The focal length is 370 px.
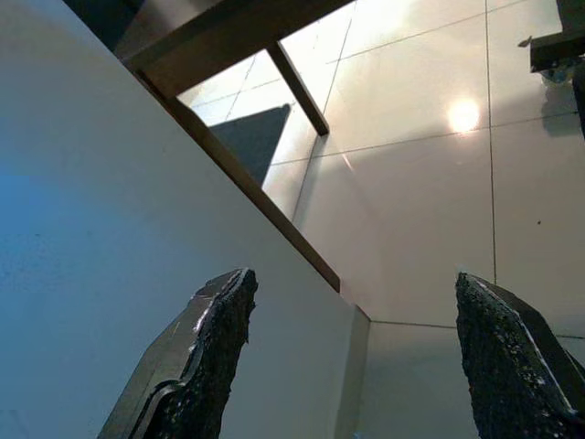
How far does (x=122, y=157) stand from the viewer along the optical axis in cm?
35.3

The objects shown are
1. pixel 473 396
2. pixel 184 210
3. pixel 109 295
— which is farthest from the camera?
pixel 184 210

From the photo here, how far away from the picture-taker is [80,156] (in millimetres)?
318

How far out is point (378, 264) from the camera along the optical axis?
2.888 feet

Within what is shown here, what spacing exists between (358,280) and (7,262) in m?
0.725

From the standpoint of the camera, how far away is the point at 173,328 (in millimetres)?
82

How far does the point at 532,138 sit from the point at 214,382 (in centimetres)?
101.4

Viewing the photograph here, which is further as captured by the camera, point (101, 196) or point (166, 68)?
point (166, 68)

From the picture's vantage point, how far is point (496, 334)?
85mm

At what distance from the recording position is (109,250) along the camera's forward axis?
1.075ft

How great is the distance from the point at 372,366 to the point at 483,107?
73.8 centimetres

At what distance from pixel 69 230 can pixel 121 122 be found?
0.119 m

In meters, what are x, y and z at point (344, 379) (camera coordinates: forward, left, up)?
(0.733, -0.097, -0.324)

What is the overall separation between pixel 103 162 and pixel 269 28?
0.255m

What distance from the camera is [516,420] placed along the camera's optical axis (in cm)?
7.4

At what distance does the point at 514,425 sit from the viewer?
0.075m

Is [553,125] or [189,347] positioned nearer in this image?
[189,347]

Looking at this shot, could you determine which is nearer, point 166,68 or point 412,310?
point 166,68

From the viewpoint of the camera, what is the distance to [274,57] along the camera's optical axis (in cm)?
103.5

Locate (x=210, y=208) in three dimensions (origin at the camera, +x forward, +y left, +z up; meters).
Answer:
(0.447, 0.103, 0.011)

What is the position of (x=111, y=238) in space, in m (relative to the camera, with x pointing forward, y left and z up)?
(0.331, 0.166, -0.019)

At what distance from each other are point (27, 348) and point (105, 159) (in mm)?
167

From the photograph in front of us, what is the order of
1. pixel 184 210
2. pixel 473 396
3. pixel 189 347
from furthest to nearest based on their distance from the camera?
pixel 184 210 → pixel 473 396 → pixel 189 347
